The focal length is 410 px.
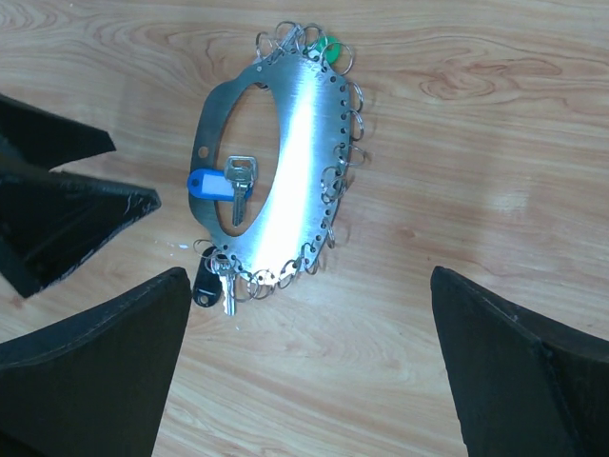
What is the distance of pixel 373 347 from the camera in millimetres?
283

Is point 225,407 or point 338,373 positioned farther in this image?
point 225,407

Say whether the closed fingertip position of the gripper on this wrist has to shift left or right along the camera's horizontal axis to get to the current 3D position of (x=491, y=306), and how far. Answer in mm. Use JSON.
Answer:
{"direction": "right", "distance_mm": 49}

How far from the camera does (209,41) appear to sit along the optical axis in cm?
31.9

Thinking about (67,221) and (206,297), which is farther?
(206,297)

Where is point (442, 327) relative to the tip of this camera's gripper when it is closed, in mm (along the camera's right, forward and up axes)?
(49, -17, -15)

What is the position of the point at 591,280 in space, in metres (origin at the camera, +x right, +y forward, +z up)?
(0.171, 0.239, -0.031)

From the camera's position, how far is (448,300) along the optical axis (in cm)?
12.4

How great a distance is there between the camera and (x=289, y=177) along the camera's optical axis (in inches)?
11.68

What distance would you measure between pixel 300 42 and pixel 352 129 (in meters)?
0.075

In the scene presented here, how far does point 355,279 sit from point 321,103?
0.414 feet

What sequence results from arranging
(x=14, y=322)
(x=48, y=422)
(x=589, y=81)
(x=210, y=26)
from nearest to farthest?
(x=48, y=422)
(x=589, y=81)
(x=210, y=26)
(x=14, y=322)

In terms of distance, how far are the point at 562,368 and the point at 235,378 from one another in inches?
11.21

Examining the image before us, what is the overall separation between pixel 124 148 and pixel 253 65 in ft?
0.441

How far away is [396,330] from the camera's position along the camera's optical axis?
277 mm

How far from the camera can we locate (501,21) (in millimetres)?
251

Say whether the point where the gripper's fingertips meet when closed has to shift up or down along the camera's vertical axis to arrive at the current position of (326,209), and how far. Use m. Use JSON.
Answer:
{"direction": "up", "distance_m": 0.030}

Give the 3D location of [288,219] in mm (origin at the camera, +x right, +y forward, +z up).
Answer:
(-11, 298, 7)

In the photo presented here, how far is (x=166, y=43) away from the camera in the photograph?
0.332 m

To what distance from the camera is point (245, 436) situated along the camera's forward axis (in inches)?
12.47

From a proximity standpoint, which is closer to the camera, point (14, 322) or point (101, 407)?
point (101, 407)

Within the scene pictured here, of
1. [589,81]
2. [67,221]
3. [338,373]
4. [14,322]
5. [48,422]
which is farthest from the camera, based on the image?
[14,322]

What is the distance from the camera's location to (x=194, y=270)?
328 millimetres

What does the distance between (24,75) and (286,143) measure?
0.279m

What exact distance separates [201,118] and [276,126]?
0.063 meters

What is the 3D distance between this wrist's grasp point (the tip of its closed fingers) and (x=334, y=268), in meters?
0.143

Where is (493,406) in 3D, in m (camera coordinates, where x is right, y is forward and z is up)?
(0.044, 0.095, -0.042)
